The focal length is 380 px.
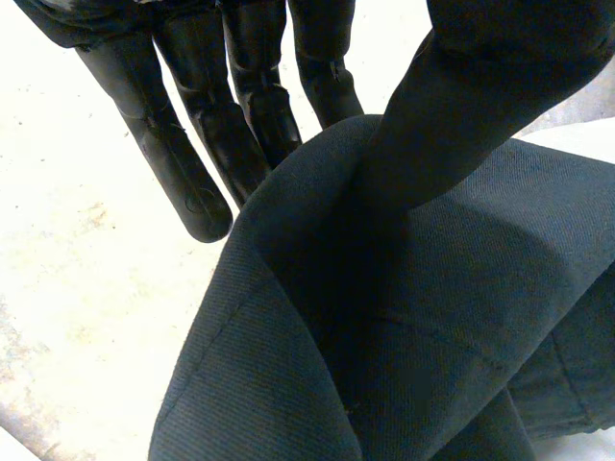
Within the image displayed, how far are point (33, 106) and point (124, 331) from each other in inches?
15.55

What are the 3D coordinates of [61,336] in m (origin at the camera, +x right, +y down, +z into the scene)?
(-0.414, 0.173, 0.625)

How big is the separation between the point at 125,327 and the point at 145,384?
11.3cm

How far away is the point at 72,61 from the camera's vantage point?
0.599 metres

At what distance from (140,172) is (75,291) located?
0.228 meters

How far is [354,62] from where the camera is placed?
777 millimetres

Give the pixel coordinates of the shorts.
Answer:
[404,336]

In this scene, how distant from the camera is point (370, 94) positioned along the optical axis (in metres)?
0.797

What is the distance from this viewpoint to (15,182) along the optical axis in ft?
1.921

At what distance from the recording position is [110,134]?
0.627 meters

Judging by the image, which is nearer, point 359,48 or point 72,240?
point 72,240

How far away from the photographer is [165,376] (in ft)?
2.259

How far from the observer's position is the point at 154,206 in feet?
2.168

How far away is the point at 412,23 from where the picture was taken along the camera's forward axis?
32.23 inches

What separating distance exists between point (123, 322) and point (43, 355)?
0.129 m

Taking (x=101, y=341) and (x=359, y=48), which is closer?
(x=101, y=341)

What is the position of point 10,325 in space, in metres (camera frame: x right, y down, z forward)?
(-0.478, 0.147, 0.599)
